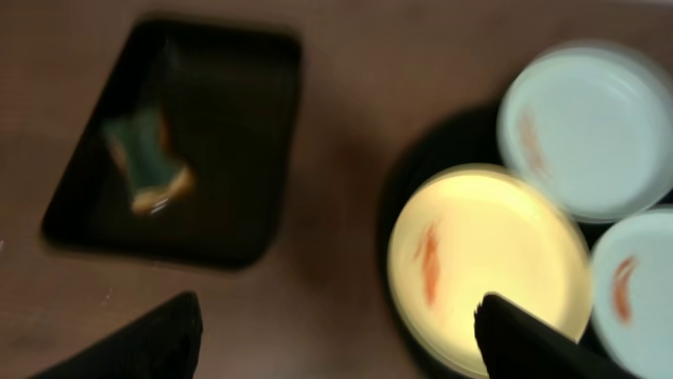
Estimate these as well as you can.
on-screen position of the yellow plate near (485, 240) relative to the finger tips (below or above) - above
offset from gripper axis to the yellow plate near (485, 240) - right 14 centimetres, then down 12 centimetres
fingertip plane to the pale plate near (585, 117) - 30 centimetres
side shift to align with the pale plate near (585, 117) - right 27 centimetres
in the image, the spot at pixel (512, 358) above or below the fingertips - below
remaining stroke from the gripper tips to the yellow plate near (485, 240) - 21 centimetres
